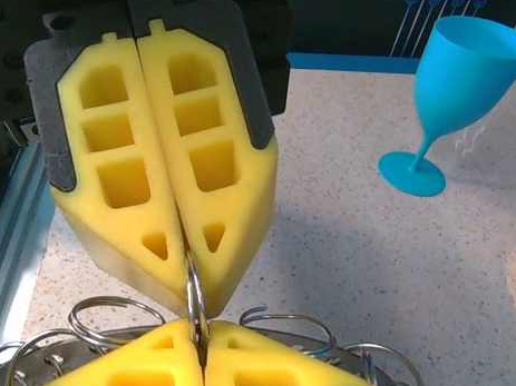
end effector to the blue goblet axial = 12in
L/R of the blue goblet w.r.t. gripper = right
